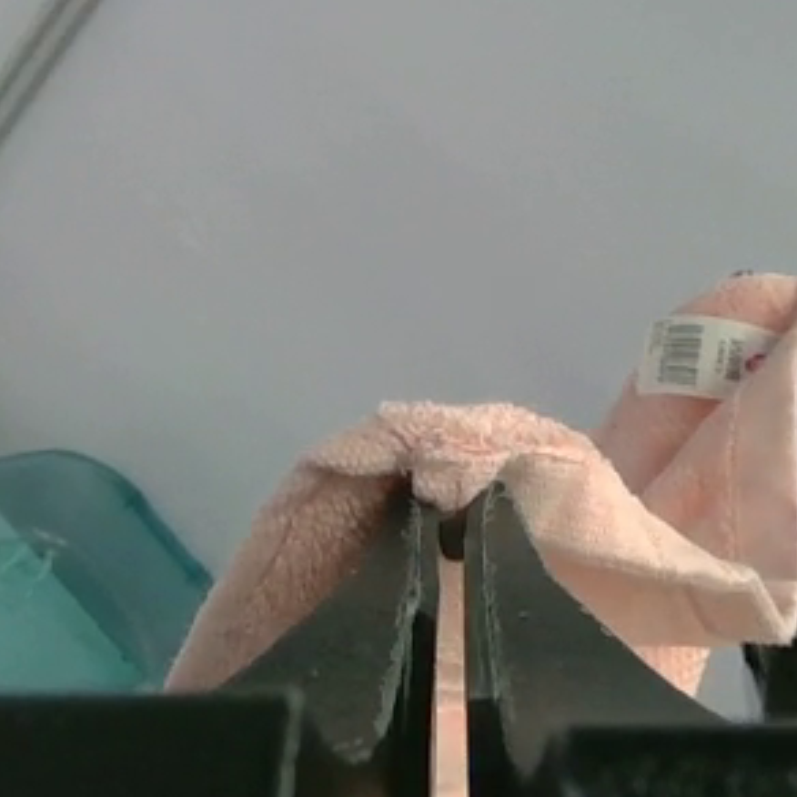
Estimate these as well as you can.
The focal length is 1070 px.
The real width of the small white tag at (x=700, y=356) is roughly 2.8 centimetres.
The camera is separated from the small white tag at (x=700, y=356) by 37.8 centimetres.
